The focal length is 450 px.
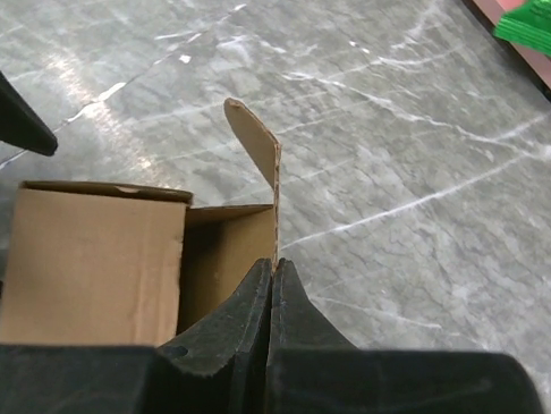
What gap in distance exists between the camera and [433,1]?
13.75 inches

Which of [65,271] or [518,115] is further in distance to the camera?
[518,115]

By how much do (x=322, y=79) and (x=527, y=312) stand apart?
221 mm

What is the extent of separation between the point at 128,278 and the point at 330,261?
0.502 feet

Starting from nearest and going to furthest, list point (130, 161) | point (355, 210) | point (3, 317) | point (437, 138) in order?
point (3, 317)
point (130, 161)
point (355, 210)
point (437, 138)

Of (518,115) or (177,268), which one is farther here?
(518,115)

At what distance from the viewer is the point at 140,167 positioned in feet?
0.91

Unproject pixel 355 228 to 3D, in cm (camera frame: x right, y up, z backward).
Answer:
(5.3, -1.4, -29.6)

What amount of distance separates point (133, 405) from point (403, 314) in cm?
28.2

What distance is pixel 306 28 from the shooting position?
0.32 metres

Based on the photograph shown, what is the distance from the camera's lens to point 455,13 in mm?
351

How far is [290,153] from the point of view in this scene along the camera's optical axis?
29.9 cm

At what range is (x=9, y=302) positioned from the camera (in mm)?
153

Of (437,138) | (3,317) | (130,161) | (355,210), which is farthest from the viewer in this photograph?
(437,138)

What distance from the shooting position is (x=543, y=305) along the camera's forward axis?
12.31 inches

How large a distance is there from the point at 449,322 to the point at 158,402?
29.6 cm

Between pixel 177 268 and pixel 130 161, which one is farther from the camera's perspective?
pixel 130 161

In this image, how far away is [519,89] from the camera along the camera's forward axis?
34.8cm

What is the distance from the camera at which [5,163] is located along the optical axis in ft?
0.86

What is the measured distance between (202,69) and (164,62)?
0.080 feet

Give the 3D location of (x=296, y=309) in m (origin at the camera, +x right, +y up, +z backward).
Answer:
(0.005, -0.023, -0.099)

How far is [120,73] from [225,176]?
3.68 inches

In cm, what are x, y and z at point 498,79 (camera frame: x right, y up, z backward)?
(17.6, 10.0, -34.6)
